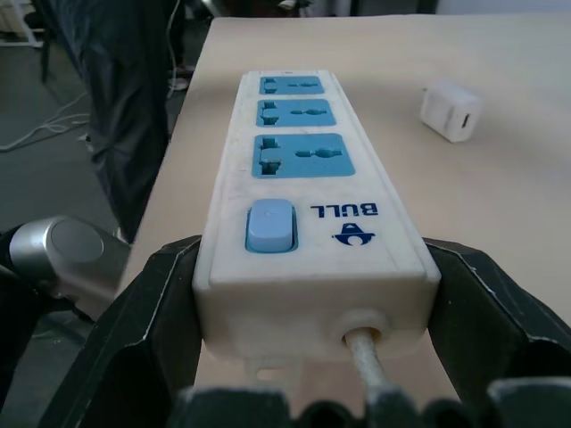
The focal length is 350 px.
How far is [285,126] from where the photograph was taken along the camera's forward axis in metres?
0.14

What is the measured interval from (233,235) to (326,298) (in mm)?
26

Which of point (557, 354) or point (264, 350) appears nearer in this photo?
point (557, 354)

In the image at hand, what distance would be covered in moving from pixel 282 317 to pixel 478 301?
0.04 m

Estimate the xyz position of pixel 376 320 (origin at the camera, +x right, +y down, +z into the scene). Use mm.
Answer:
(21, 24, 78)

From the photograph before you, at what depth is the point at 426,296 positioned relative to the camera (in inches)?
3.00

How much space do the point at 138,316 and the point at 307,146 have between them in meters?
0.08

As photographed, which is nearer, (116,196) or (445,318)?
(445,318)

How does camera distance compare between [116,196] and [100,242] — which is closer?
[100,242]

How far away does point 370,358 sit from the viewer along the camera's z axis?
0.08m

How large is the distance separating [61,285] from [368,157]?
14.44 inches

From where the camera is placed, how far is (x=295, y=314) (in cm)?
7.8

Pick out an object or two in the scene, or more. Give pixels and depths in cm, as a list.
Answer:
- white charger [451,111]: 28.2 cm

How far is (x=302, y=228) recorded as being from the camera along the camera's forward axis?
0.282ft

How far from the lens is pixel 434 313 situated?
8.0cm

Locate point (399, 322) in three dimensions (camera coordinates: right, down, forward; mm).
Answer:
(27, 25, 80)

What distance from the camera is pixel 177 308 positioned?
0.221ft

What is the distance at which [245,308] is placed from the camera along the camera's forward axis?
77 millimetres
